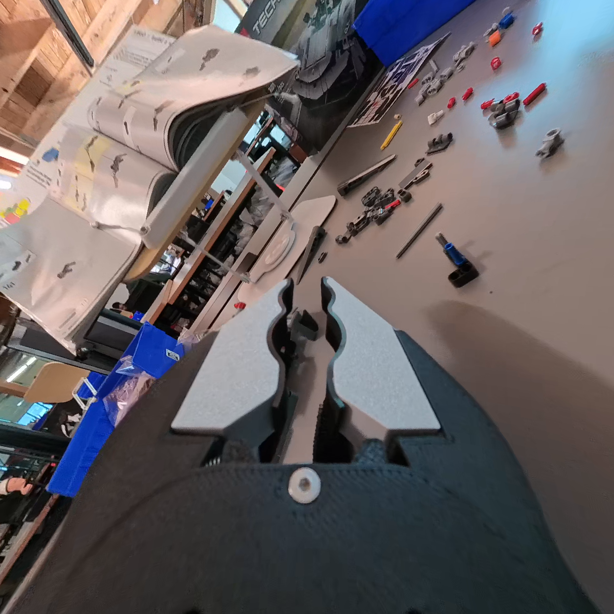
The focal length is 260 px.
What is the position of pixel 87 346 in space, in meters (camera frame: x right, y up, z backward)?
(-0.593, -0.107, -0.697)

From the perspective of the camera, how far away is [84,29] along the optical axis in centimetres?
384.5

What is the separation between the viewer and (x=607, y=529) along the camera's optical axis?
8.2cm

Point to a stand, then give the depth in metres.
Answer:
[203,168], 0.328 metres

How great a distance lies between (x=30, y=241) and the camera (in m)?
0.352

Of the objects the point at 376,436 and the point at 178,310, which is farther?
the point at 178,310

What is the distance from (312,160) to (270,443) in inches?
25.31

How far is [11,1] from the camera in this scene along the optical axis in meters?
2.784

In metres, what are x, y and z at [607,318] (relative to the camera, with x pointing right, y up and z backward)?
(0.124, -0.005, -0.107)

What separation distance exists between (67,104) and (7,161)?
1520mm

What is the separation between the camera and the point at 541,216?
0.148 meters

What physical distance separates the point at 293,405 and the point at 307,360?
0.042 m

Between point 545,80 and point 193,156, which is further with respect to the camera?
point 193,156

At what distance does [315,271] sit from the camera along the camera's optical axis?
0.325 metres

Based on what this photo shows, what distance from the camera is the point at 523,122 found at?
0.193 metres

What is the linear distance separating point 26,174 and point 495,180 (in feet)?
2.038

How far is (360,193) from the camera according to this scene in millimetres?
342

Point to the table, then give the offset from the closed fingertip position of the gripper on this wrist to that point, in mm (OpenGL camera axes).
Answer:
(498,332), offset (100, -29, 17)

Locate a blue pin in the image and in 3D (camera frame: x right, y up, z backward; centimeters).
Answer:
(453, 253), at (9.0, 3.3, -15.8)

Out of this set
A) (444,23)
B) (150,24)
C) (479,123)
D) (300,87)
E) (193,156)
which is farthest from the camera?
(150,24)
